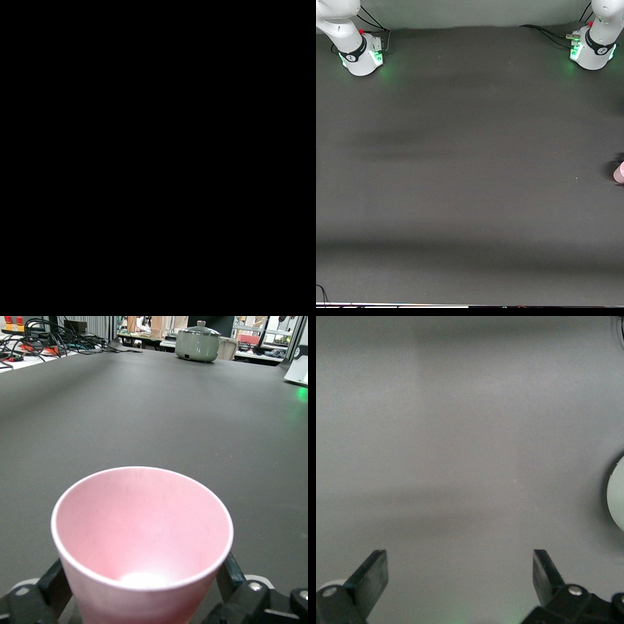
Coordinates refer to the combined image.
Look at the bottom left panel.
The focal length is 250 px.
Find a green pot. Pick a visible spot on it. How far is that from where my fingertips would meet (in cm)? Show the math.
Where the fingertips would meet: at (149, 566), depth ≈ 16.4 cm
Green pot: at (199, 341), depth ≈ 132.1 cm
Forward = object depth − fingertip depth = 132.1 − 16.4 = 115.7 cm
Right of the fingertips ≈ 19.3 cm
Down from the fingertips ≈ -76.1 cm
Total distance = √(forward² + right² + down²) = √(115.7² + 19.3² + (-76.1)²) = 139.8 cm
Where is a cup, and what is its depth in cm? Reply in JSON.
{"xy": [143, 541], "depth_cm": 15.6}
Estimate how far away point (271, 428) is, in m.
0.487
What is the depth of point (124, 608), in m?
0.083
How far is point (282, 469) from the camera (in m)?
0.339
